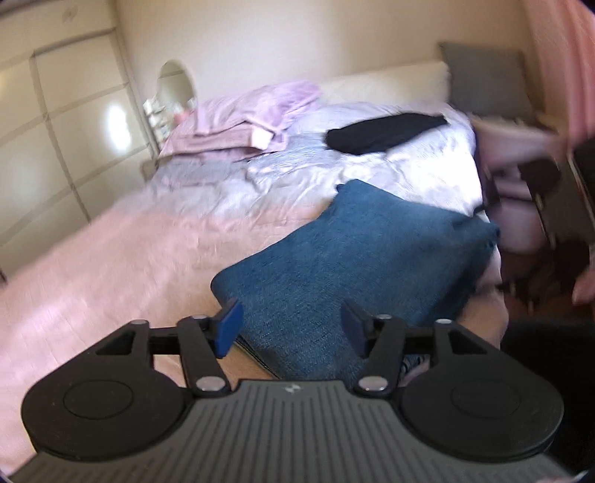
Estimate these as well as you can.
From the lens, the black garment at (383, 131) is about 771mm away.
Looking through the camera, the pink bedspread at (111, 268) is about 618mm away.
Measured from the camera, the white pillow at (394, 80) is 1009mm away.
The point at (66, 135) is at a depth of 1597mm.
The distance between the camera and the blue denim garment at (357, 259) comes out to 312mm.
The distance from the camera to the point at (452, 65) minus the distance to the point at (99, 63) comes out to -794mm.
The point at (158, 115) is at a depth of 2054mm.
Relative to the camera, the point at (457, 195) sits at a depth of 435mm.
